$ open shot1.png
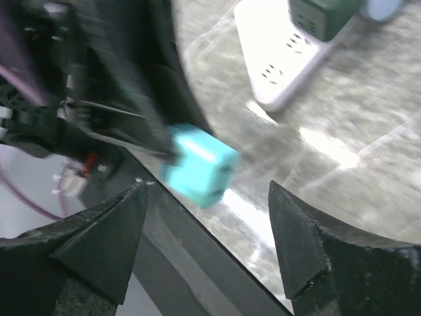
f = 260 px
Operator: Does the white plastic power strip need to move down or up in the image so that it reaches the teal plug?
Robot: down
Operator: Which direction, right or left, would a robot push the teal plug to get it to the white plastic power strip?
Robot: right
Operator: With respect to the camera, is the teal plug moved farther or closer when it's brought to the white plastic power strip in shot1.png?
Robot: farther
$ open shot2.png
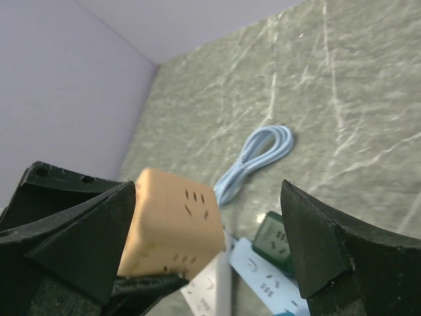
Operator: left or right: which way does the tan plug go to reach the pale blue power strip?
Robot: right
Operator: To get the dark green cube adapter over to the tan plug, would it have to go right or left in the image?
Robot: left
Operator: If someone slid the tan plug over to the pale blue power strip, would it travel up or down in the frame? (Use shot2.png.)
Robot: down
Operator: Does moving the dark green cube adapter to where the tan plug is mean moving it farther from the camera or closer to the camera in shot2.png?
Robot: closer
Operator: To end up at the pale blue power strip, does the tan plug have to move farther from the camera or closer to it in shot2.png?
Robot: farther
